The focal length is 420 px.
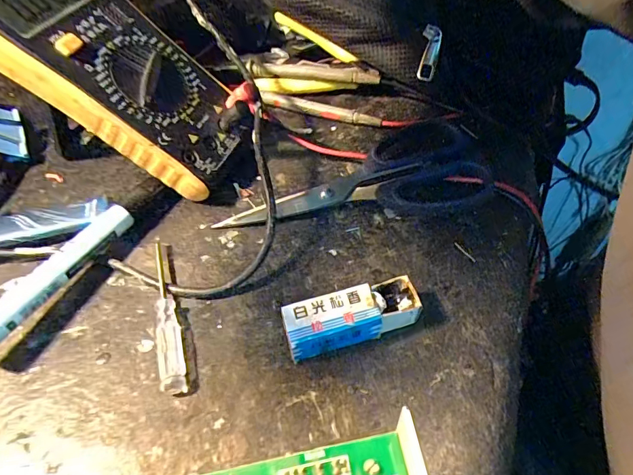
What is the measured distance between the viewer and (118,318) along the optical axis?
23.8 centimetres

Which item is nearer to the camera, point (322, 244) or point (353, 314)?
point (353, 314)

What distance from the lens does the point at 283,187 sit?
29.5 cm

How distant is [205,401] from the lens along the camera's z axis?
0.206m

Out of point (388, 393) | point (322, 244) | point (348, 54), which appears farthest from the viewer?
point (348, 54)

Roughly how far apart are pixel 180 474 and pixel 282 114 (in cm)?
25.6

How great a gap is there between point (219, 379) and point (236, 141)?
154 millimetres

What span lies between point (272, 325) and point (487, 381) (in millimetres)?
114

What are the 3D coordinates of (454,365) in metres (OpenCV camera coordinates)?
(0.071, 0.065, 0.209)

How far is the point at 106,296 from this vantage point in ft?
0.806

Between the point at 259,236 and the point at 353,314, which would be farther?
the point at 259,236

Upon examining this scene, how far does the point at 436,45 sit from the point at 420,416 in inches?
10.06

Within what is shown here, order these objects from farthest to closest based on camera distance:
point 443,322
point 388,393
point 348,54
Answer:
point 348,54 → point 443,322 → point 388,393

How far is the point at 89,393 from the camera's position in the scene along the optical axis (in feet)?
0.697

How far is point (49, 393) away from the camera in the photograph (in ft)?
0.701

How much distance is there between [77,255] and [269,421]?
0.136m

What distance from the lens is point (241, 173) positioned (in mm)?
297

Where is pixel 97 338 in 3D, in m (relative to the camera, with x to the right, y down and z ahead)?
(-0.110, 0.051, 0.231)

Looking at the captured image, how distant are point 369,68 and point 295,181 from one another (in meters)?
0.123

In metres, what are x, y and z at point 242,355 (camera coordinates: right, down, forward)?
(-0.036, 0.059, 0.220)

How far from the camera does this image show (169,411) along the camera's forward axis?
8.03 inches

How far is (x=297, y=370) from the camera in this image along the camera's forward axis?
0.212 metres

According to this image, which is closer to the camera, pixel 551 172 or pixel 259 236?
pixel 259 236
